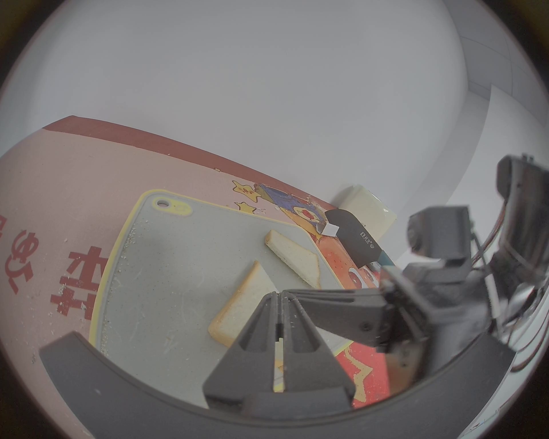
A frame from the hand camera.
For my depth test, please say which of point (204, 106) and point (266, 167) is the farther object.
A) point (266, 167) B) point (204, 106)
A
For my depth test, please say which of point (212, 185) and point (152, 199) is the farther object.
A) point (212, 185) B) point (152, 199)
A
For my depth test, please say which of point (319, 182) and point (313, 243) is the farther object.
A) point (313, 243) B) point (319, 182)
B
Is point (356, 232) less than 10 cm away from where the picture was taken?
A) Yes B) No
B
